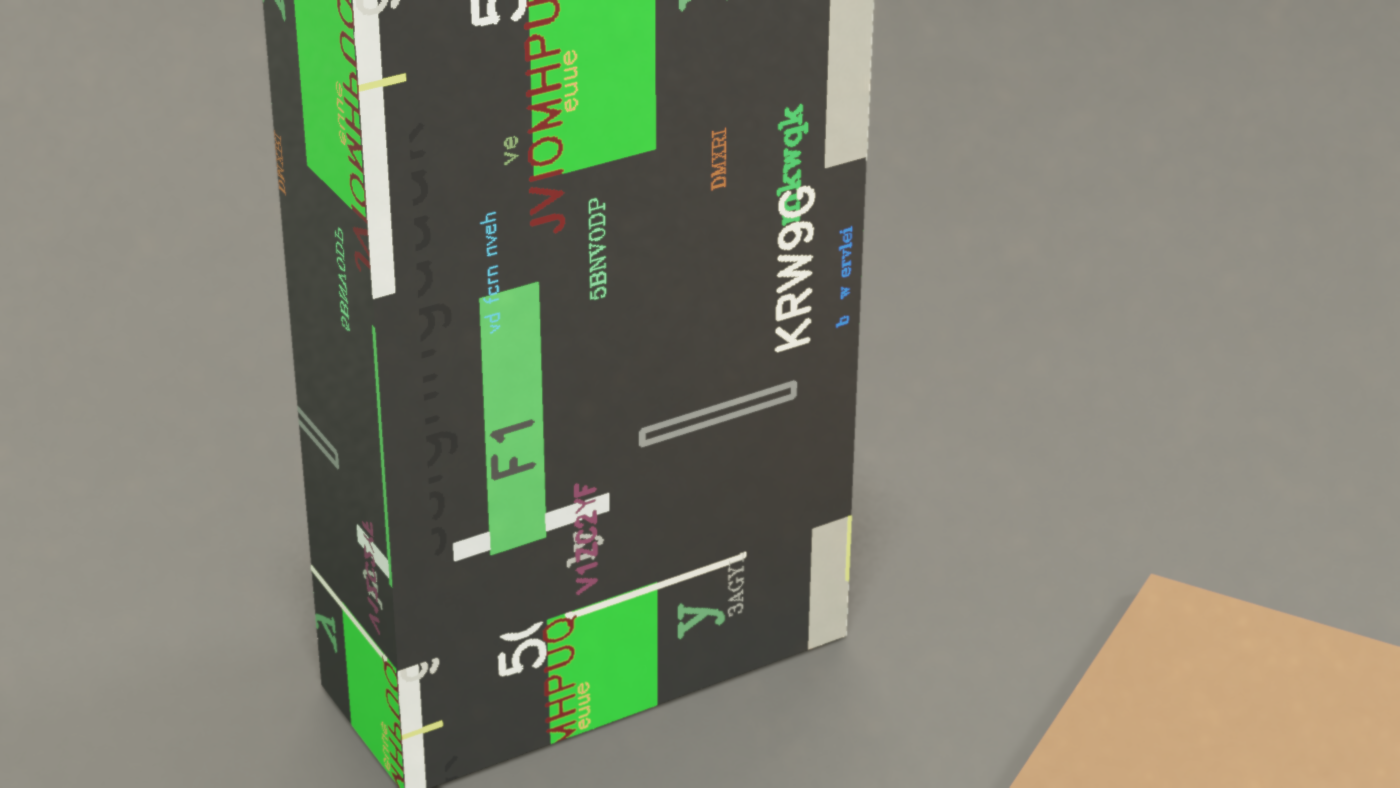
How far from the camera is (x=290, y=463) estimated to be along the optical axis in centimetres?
58.2

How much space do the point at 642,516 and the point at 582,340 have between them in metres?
0.04

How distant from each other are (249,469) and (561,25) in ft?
0.60

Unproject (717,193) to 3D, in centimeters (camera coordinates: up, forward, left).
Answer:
(3.4, 46.2, -0.3)

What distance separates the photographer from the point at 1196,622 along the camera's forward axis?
0.53m

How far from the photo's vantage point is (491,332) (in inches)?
17.74

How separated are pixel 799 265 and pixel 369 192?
0.09 meters

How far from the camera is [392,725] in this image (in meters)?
0.49

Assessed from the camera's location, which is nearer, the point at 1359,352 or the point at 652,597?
the point at 652,597

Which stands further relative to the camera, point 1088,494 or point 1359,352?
point 1359,352

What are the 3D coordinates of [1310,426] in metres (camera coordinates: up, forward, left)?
(-0.007, 0.596, -0.133)

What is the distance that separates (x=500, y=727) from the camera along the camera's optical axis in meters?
0.49

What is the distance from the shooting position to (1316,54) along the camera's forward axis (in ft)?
2.48

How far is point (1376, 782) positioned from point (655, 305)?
155 mm

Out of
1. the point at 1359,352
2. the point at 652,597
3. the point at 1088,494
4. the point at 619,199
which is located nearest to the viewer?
the point at 619,199

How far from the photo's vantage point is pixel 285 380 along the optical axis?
2.000ft

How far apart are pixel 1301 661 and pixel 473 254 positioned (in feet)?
0.60

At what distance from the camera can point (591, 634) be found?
495 millimetres

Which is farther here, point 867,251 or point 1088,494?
point 867,251

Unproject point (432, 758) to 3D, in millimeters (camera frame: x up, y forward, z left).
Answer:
(-65, 489, 48)

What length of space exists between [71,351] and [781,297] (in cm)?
20.9

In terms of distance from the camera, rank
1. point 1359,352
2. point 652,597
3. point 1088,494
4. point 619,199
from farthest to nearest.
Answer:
point 1359,352 > point 1088,494 > point 652,597 > point 619,199

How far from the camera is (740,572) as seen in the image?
50.7cm
